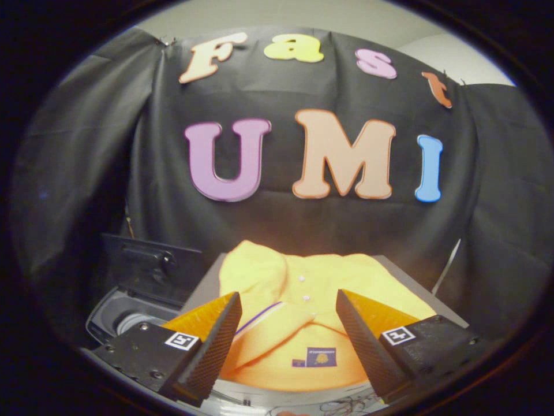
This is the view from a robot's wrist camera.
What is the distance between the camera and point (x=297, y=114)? about 51.1 cm
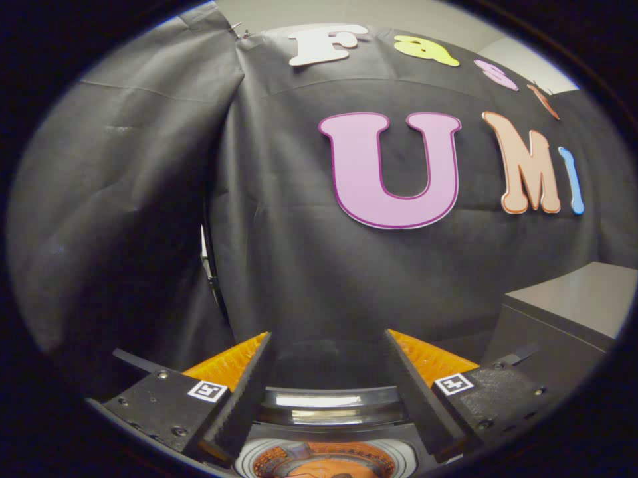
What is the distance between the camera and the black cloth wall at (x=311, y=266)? about 44.6 cm
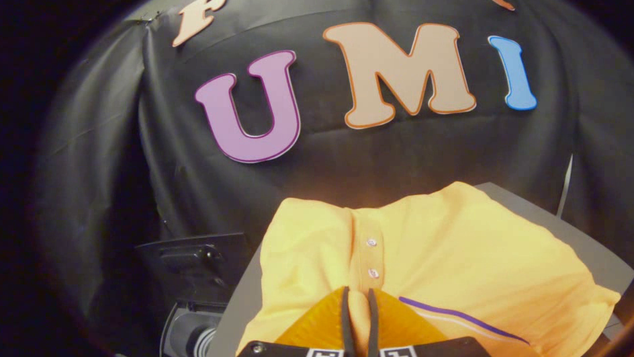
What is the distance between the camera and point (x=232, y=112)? about 53.1 cm
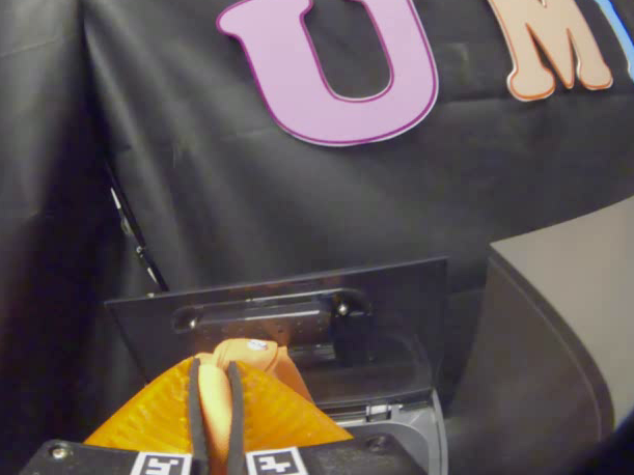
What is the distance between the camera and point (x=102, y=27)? about 35.2 cm
